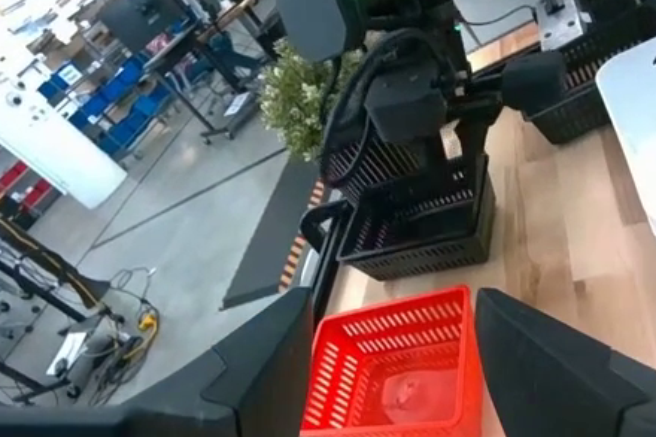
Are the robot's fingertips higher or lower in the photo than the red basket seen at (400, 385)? higher
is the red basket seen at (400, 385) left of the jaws nope
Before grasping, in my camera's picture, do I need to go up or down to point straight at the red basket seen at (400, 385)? down
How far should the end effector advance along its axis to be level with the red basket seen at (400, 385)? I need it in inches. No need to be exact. 10 inches
